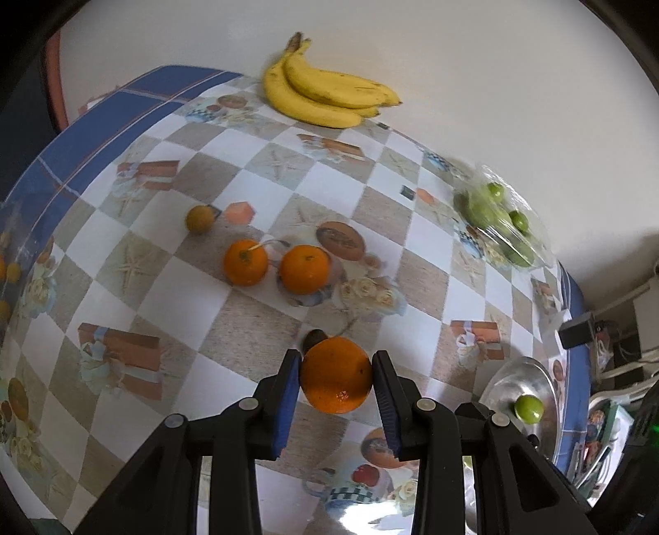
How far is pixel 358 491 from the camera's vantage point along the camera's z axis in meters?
0.16

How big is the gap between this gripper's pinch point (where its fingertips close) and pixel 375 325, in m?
0.10

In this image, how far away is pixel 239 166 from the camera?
24.6cm

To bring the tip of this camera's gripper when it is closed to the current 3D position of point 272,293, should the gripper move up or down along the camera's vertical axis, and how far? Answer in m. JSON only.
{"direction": "up", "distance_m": 0.032}

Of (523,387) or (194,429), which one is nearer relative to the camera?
(194,429)

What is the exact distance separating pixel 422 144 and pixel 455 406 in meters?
0.42

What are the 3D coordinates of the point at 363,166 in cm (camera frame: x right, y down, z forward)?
(3.9, -16.3, 30.4)

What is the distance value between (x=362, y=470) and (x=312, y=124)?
427 mm

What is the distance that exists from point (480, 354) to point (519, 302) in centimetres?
14.3

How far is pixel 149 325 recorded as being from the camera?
0.543 ft

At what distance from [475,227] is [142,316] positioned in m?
0.43

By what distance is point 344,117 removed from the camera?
0.999 feet

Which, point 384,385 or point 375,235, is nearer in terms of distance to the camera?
point 384,385

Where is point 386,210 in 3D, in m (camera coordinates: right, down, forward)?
(0.061, -0.094, 0.282)

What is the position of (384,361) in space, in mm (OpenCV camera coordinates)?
(22, 31, 104)

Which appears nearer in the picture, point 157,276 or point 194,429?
point 194,429

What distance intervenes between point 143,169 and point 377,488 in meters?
0.41

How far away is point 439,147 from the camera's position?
380 mm

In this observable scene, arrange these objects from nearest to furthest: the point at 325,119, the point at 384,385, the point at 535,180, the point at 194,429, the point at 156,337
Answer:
the point at 194,429 → the point at 384,385 → the point at 156,337 → the point at 325,119 → the point at 535,180

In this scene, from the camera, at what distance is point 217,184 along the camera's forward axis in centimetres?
23.0

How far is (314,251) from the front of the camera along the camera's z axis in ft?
0.65

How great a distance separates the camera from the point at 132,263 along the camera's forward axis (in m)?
0.18

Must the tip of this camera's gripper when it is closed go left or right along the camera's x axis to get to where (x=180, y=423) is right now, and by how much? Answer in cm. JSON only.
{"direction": "left", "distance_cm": 4.8}

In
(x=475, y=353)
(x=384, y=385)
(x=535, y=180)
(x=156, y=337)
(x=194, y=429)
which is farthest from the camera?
(x=535, y=180)

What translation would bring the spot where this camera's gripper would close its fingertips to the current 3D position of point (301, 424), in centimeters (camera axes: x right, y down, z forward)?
(-2.5, 7.0, 4.6)

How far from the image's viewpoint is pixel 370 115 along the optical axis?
35.6 centimetres

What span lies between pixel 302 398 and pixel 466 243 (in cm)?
28.5
